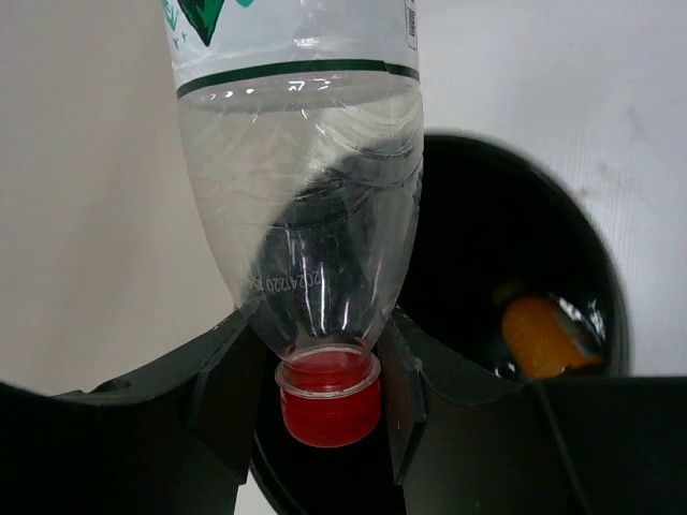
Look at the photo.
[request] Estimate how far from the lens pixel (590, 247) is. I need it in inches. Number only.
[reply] 7.1
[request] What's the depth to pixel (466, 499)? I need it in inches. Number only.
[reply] 2.5
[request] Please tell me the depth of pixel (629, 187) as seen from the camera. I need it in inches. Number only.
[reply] 16.3
